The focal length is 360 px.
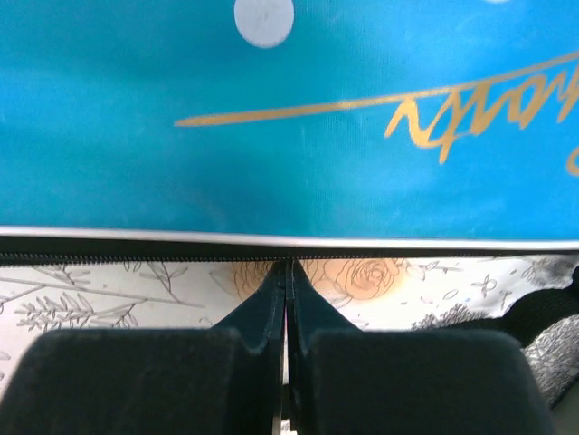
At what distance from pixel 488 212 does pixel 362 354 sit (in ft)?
0.367

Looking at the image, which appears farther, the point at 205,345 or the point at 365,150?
the point at 365,150

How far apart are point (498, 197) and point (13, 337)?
0.662ft

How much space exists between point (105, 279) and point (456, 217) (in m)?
0.137

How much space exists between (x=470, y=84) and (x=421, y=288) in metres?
0.095

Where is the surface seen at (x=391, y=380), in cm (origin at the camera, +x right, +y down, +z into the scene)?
(0.9, 1.4, 3.1)

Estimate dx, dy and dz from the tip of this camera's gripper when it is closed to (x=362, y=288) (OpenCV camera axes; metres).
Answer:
(0.034, 0.011, 0.013)

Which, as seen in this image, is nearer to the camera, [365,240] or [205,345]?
[205,345]

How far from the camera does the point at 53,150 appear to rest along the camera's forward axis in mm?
105

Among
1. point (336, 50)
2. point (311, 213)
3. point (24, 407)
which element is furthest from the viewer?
point (311, 213)

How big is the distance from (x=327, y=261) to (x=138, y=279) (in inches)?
3.12

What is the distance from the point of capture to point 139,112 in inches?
4.04

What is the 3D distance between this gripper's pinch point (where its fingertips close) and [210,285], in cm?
3.3

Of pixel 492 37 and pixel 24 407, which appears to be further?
pixel 492 37

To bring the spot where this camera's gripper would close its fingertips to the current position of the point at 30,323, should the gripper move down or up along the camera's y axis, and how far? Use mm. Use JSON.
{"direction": "down", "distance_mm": 24}

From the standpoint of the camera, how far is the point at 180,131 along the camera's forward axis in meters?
0.106

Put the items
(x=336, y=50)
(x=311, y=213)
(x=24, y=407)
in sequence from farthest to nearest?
1. (x=311, y=213)
2. (x=336, y=50)
3. (x=24, y=407)

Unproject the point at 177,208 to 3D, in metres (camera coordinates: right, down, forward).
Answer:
(-0.037, -0.004, 0.117)

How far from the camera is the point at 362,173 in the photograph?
114 millimetres

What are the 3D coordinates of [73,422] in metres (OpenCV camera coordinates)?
(-0.018, 0.017, 0.029)

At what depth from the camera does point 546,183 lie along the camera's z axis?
0.398 feet

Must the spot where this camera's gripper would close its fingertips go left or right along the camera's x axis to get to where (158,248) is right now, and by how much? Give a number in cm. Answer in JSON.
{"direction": "left", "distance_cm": 4.4}

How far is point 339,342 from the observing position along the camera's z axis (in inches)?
1.31

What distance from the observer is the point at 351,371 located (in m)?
0.032

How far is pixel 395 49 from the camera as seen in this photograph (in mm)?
98

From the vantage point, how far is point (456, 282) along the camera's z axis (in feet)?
0.547

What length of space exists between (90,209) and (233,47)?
0.225 feet
